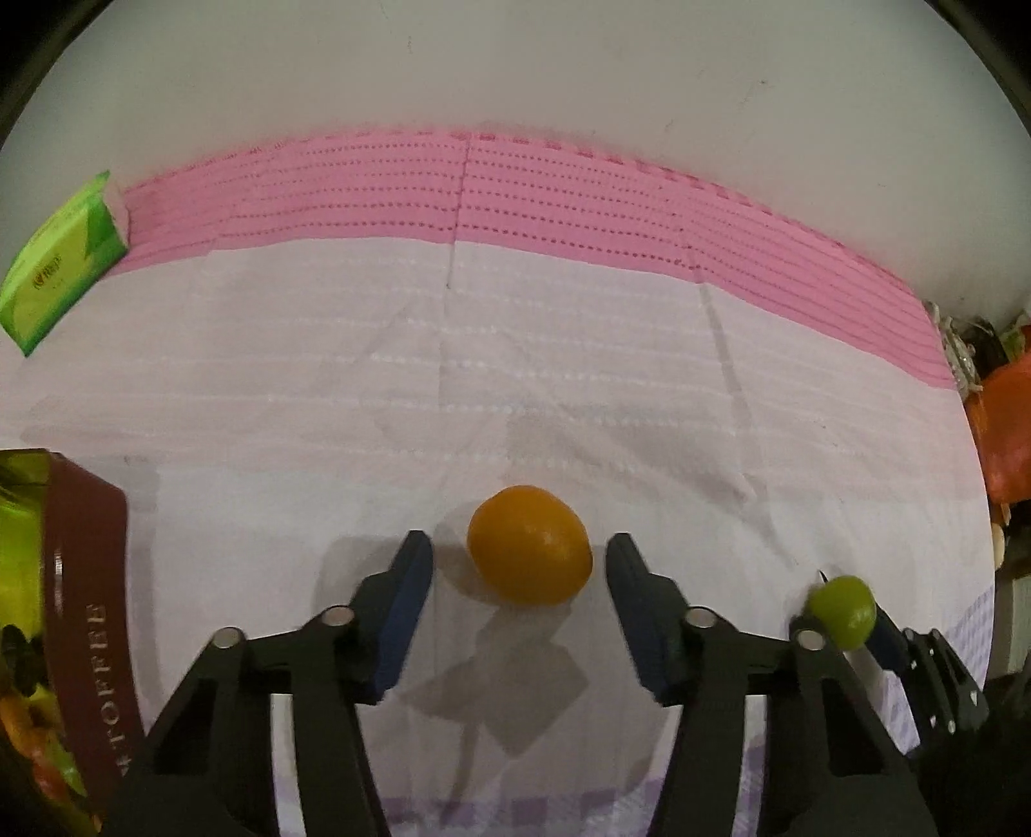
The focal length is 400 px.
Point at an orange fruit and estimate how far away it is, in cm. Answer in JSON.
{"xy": [528, 545], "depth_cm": 10.3}
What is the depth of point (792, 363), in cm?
19.1
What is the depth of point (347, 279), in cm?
16.6
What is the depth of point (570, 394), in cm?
15.8
